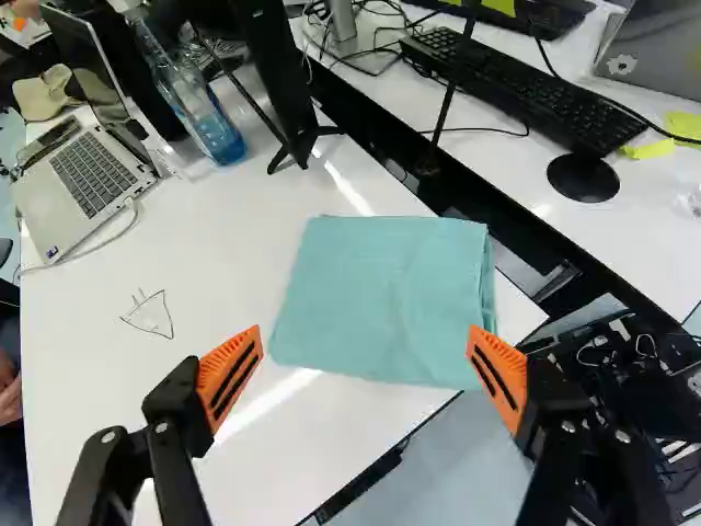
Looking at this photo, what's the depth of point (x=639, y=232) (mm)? 316 millimeters
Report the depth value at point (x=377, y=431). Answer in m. 0.268 meters
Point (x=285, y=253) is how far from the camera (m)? 0.372 meters
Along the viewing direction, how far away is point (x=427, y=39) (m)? 0.509 meters
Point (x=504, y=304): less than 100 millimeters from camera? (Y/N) N
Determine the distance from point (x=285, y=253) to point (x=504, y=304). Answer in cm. 29.0 centimeters
